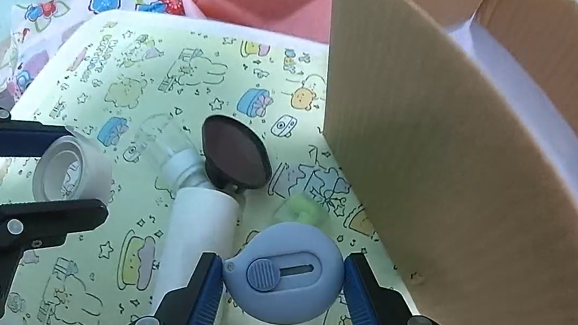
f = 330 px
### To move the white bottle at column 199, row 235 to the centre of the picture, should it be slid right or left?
right

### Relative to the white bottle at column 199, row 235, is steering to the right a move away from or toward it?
away from

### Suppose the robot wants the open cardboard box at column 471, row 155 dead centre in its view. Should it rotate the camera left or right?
right

